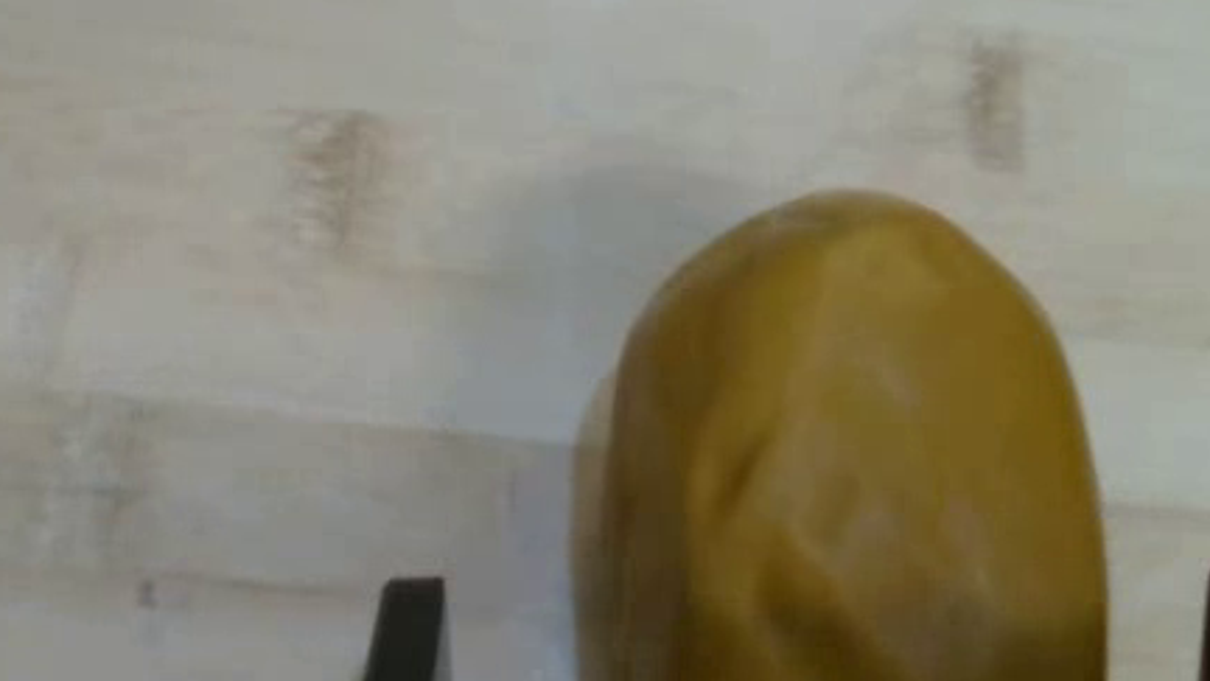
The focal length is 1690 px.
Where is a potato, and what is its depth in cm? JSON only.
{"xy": [847, 620], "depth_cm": 17.7}
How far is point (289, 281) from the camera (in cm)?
24.8
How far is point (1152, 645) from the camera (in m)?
0.232
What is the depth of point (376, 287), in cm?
24.7
